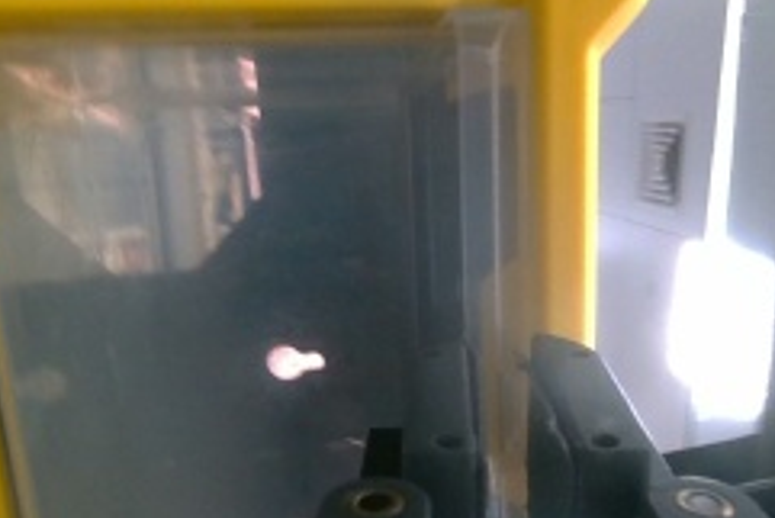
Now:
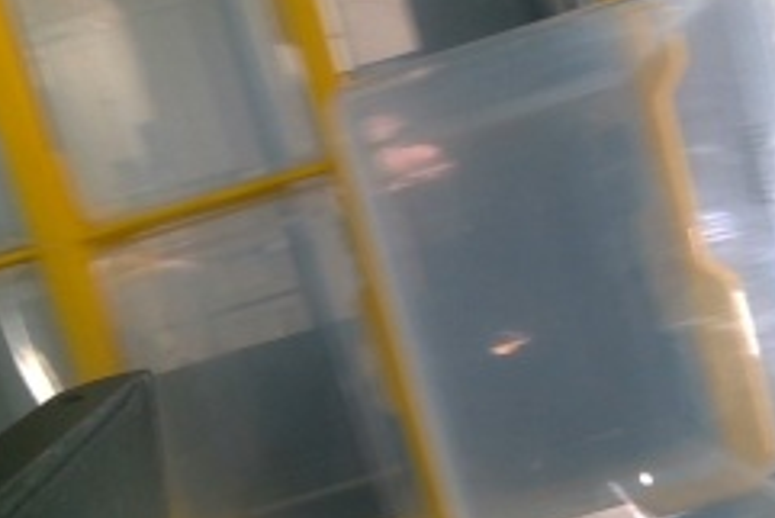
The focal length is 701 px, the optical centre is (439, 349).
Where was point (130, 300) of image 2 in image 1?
out of view
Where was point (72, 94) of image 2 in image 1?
out of view
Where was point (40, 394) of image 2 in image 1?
out of view
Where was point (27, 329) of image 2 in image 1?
out of view
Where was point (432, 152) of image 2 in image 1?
moved
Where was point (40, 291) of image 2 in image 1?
out of view
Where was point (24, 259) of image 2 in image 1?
out of view
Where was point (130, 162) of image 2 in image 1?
out of view
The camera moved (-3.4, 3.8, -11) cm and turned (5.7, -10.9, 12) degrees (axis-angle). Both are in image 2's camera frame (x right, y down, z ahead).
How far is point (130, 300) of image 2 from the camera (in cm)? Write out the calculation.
Match in image 1: out of view, so can't triangulate
Depth by eye: about 22.3 cm
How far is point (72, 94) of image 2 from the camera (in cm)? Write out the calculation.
Match in image 1: out of view, so can't triangulate
Depth by eye: about 21.8 cm
